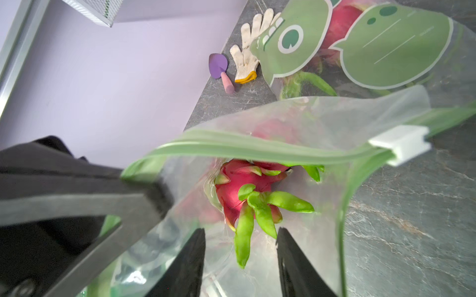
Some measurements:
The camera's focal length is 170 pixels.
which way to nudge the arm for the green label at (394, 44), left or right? right
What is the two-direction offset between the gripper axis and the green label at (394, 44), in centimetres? right 18.8, up 9.9
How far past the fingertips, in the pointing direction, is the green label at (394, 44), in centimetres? 17.2
